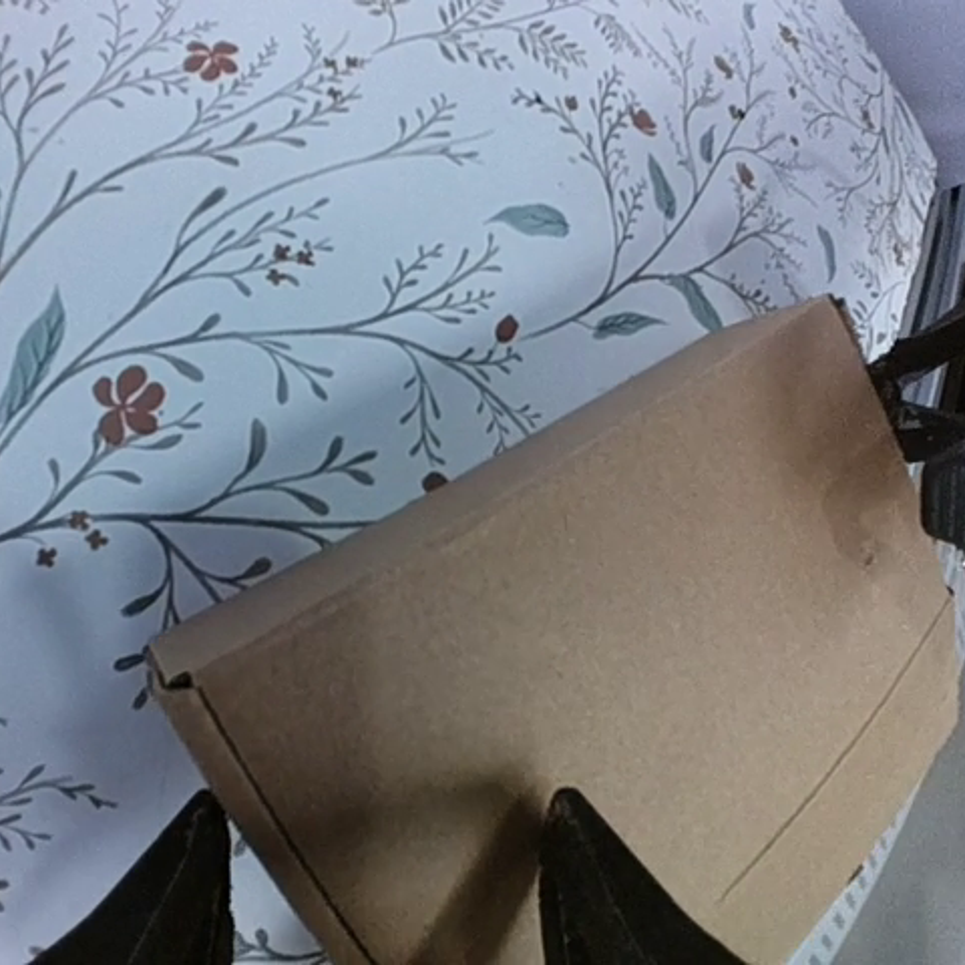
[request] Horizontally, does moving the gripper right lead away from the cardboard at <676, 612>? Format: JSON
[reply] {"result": false}
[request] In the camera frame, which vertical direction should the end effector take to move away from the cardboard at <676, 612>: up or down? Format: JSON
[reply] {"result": "down"}
